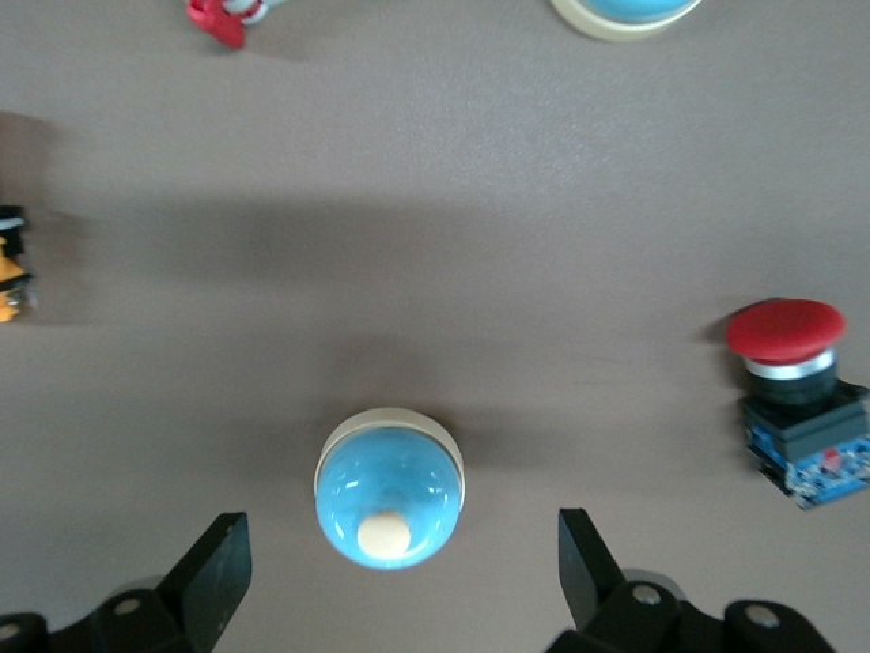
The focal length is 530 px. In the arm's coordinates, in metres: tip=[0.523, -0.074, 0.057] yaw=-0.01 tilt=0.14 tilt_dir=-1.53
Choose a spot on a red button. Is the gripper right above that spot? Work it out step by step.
Red button: pixel (780, 332)
Going straight down, the gripper lands at: (407, 470)
Offset right in the picture ≈ 0.138 m
Offset up in the picture ≈ 0.048 m
Picture right, in the arm's axes = (cos(yaw), sin(yaw)) = (cos(-0.01), sin(-0.01)) = (1.000, -0.010)
Picture up, in the arm's axes = (-sin(yaw), cos(yaw)) = (0.010, 1.000)
Move = offset right × picture right + offset up × picture up = 0.138 × (1.000, -0.010) + 0.048 × (0.010, 1.000) = (0.138, 0.047) m
Target = tip + move = (0.523, -0.074) + (0.138, 0.047) = (0.661, -0.027) m
Length of the move = √(0.138² + 0.047²) = 0.146 m
Lined up (within 0.02 m)? 0.146 ≥ 0.02, so no
